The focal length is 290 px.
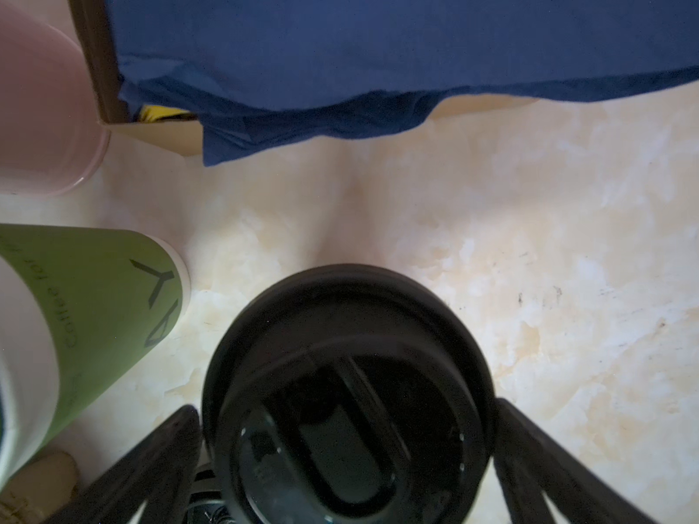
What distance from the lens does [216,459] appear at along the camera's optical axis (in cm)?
7.9

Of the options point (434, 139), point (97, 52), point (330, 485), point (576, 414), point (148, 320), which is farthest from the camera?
point (576, 414)

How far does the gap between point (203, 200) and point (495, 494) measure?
256 mm

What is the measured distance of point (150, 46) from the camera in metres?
0.09

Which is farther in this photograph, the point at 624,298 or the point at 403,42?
the point at 624,298

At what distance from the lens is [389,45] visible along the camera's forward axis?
0.09 m

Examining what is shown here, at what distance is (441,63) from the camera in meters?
0.09

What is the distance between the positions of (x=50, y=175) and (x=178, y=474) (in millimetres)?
165

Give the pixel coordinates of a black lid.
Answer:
(346, 363)

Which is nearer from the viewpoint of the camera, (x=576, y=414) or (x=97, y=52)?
(x=97, y=52)

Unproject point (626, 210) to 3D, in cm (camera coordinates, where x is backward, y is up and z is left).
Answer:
(-17.3, 2.8, -16.2)

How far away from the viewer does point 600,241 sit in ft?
0.58

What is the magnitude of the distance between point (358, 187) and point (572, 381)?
17.5 centimetres

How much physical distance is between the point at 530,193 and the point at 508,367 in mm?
100

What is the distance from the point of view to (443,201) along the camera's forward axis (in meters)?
0.17

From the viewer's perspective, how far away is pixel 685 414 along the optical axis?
0.625 ft

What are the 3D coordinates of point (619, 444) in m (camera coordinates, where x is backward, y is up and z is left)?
(-0.193, -0.108, -0.171)

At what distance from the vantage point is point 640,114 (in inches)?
6.53
